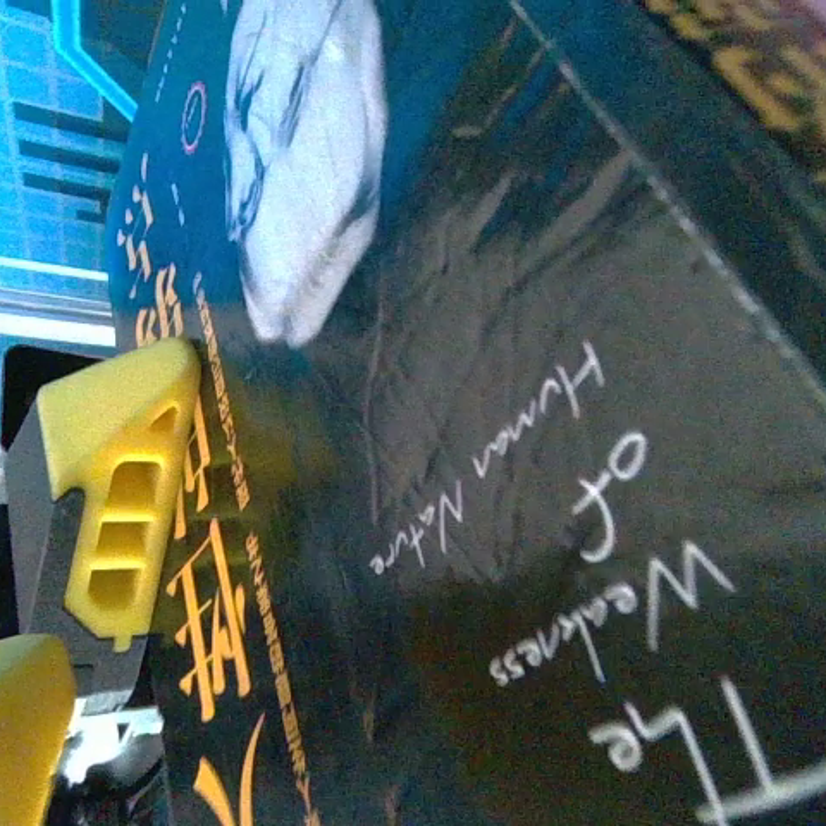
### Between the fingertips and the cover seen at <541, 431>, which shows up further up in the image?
the cover seen at <541, 431>

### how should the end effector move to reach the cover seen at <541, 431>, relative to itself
1.4 centimetres to the right, 4.5 centimetres up and 1.5 centimetres back

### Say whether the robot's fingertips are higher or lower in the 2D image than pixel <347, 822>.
higher

